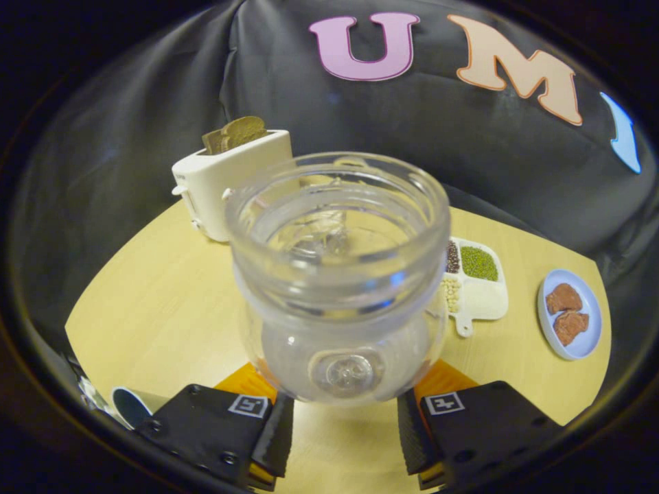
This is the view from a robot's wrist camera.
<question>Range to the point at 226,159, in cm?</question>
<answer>I'd estimate 28.8 centimeters.</answer>
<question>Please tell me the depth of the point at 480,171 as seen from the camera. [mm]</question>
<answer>Maybe 434 millimeters.</answer>
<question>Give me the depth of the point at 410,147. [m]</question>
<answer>The depth is 0.505 meters.</answer>
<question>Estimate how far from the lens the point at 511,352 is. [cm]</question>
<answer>18.4 centimeters, roughly.</answer>
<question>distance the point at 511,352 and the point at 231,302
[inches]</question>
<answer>roughly 15.2 inches</answer>
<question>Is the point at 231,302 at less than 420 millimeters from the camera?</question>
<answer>Yes.</answer>
